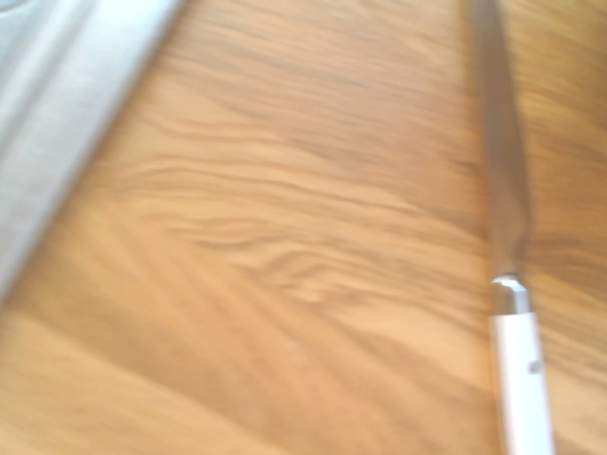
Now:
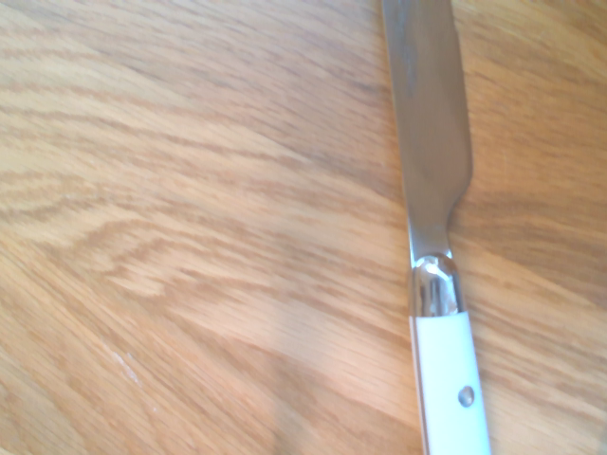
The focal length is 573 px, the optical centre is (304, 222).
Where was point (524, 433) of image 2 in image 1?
[566, 397]
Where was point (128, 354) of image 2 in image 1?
[299, 341]
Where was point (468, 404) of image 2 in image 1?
[535, 373]
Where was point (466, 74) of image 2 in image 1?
[527, 156]
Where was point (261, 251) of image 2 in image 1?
[389, 272]
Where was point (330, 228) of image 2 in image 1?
[436, 257]
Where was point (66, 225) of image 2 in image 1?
[259, 253]
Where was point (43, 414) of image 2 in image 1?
[240, 382]
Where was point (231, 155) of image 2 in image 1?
[370, 207]
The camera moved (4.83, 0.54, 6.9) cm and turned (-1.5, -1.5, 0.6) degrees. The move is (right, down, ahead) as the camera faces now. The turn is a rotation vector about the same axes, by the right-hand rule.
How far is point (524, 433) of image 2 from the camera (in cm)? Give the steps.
In image 1: (566, 397)
Lens distortion: small
Without the rotation = (566, 397) rotated by (1.5, 1.5, -0.6) degrees = (584, 380)
Shift in x = 584 - 524 = 60 px
Pixels from centre = 584 - 304 = 280 px
Depth = (focal length * move right - pixels from centre * move ahead) / shift = (573 * 4.83 - 280 * 6.9) / 60 = (2767.59 - 1932) / 60 = 835.59 / 60 = 13.9 cm
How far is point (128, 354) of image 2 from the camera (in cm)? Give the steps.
In image 1: (299, 341)
Lens distortion: small
Without the rotation = (299, 341) rotated by (1.5, 1.5, -0.6) degrees = (315, 325)
Shift in x = 315 - 128 = 187 px
Pixels from centre = 315 - 304 = 11 px
Depth = (focal length * move right - pixels from centre * move ahead) / shift = (573 * 4.83 - 11 * 6.9) / 187 = (2767.59 - 75.9) / 187 = 2691.69 / 187 = 14.4 cm
